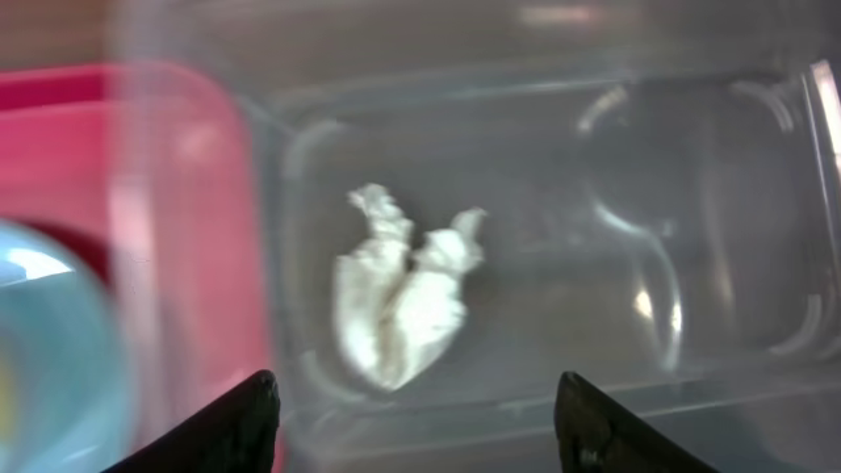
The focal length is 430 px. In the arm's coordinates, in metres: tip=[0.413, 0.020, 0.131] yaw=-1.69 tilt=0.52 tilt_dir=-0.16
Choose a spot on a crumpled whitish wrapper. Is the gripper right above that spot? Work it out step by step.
Crumpled whitish wrapper: at (401, 309)
Where the gripper would land: (411, 327)
Offset right in the image ≈ -0.005 m
Offset up in the image ≈ 0.008 m
Image right, in the arm's axes = (cos(yaw), sin(yaw)) = (cos(-1.69), sin(-1.69)) = (-0.119, -0.993)
Image up, in the arm's axes = (-sin(yaw), cos(yaw)) = (0.993, -0.119)
Move = offset right · image right + offset up · image up = -0.005 · (-0.119, -0.993) + 0.008 · (0.993, -0.119) = (0.009, 0.004) m
New position = tip + move = (0.413, 0.020) + (0.009, 0.004) = (0.422, 0.024) m
Distance to move = √(0.009² + 0.004²) = 0.010 m
Lined up (within 0.02 m)? 0.010 < 0.02, so yes
